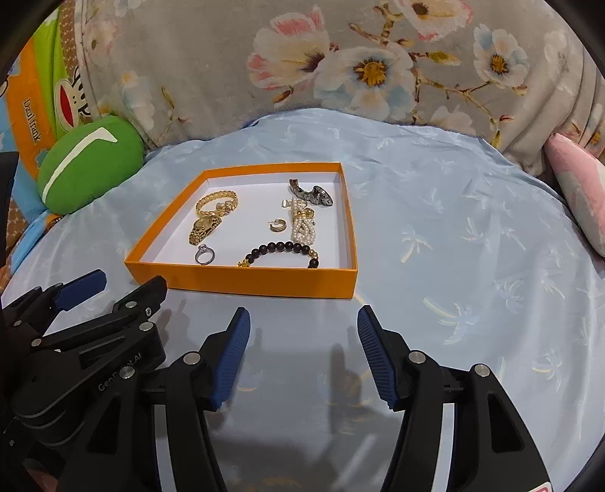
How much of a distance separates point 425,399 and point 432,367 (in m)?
0.016

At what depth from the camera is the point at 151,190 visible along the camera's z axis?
0.353 m

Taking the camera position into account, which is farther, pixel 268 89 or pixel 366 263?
pixel 268 89

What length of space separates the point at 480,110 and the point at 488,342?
522mm

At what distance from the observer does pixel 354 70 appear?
358 millimetres

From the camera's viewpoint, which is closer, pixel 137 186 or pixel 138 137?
pixel 137 186

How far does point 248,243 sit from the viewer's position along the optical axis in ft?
0.757

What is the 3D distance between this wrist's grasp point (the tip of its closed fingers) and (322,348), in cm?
3.1

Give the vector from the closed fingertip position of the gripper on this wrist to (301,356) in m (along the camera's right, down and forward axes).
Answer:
(-0.002, 0.029, 0.011)

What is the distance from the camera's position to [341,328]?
0.508 feet

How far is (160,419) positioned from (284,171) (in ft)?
1.037

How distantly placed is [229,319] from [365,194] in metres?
0.225

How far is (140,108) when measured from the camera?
41.1cm

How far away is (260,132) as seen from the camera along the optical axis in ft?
1.457

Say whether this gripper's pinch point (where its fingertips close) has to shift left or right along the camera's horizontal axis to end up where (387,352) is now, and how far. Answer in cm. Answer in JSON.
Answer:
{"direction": "right", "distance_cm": 3.0}

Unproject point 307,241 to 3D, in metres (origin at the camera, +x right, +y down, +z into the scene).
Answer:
(0.003, -0.012, 0.219)

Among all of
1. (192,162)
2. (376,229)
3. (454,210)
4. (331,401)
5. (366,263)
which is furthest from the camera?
(192,162)

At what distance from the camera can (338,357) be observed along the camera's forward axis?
13.8 cm

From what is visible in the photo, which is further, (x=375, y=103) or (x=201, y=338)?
(x=375, y=103)

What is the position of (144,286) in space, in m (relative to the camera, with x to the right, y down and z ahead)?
(-0.099, 0.020, 0.120)

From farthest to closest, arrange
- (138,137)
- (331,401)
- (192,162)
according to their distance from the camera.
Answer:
(138,137), (192,162), (331,401)

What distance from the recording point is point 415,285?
0.179 m

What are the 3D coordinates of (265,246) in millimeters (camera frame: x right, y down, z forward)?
(-35, -7, 214)

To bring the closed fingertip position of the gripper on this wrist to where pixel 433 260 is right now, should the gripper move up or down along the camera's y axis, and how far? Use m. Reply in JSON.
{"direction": "up", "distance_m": 0.030}

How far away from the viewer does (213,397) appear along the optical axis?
0.198 ft

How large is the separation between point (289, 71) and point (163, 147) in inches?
15.05

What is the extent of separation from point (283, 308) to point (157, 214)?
25.2cm
